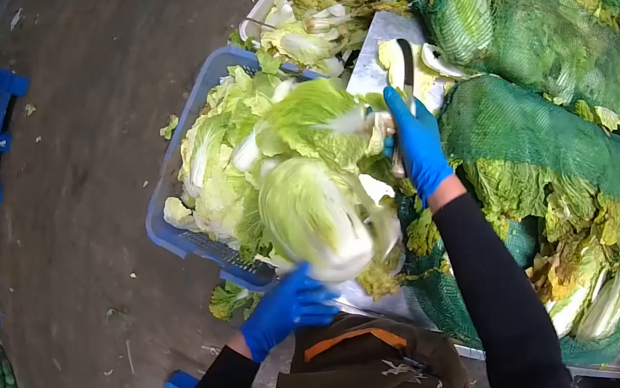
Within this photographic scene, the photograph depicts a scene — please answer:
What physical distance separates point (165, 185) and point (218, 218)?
0.647 feet

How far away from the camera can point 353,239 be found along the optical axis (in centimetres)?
42.2

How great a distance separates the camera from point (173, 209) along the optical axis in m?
0.83

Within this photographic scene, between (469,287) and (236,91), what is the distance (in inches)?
30.82

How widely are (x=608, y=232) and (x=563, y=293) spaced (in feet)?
0.51

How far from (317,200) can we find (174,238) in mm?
571

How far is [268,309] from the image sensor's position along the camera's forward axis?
0.41 m

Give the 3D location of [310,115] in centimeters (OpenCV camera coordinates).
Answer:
(0.0, -12.3, 48.6)

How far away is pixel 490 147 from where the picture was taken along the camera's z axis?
0.40m

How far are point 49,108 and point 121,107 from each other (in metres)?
0.62

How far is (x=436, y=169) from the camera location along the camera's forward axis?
345 millimetres

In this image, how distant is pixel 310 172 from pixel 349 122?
102 millimetres

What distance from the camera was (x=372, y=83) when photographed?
22.13 inches

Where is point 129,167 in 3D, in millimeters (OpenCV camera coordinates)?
(-896, -133, 1387)

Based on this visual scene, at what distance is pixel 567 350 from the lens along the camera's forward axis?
15.00 inches

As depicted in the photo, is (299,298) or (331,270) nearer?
(331,270)

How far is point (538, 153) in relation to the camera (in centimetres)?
37.9

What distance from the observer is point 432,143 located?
0.36 meters

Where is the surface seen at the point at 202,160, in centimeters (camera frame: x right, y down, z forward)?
(-27.4, -8.6, 76.8)
